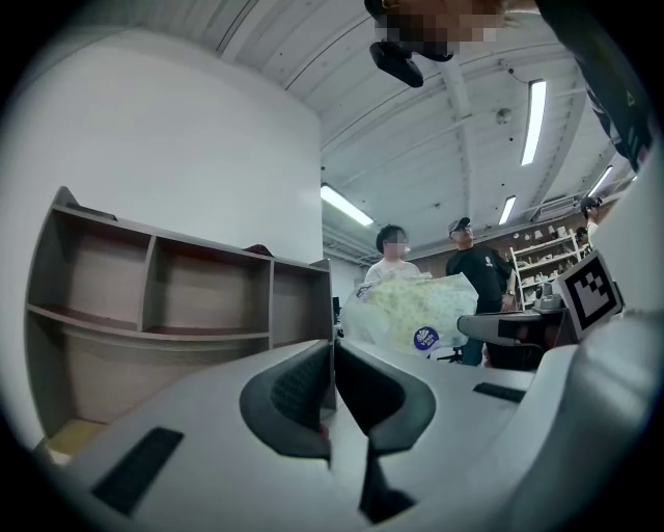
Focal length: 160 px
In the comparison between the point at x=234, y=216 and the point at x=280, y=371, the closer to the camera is the point at x=280, y=371.
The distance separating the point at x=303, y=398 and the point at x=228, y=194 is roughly 0.329 m.
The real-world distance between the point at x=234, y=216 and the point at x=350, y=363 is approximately 0.298 m.
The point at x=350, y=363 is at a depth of 0.086 m.
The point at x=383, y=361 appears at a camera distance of 0.072 m.
